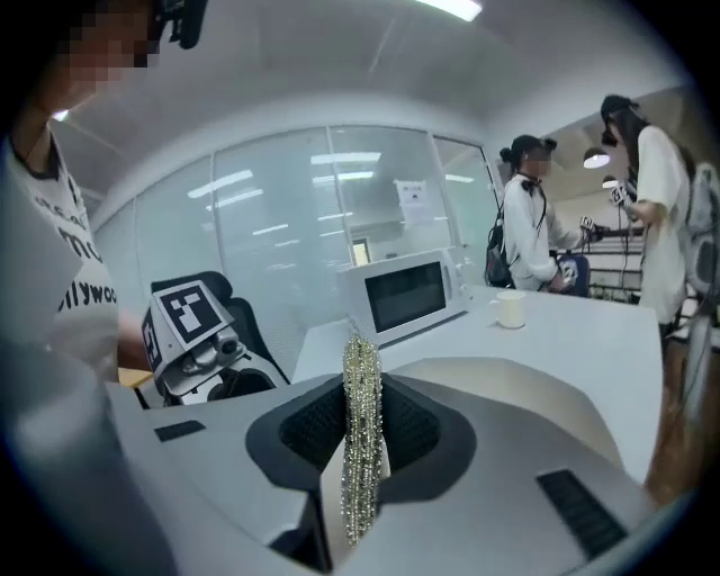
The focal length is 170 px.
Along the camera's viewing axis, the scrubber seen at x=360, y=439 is 7.5 centimetres out.
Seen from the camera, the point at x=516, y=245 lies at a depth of 64.7 centimetres.
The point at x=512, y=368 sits 16.6 centimetres from the camera.
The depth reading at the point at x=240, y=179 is 112.6 centimetres.
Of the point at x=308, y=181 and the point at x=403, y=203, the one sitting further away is the point at x=403, y=203.
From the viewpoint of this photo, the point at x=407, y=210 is 148.2 centimetres away.
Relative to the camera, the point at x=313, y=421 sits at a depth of 6.5 centimetres.
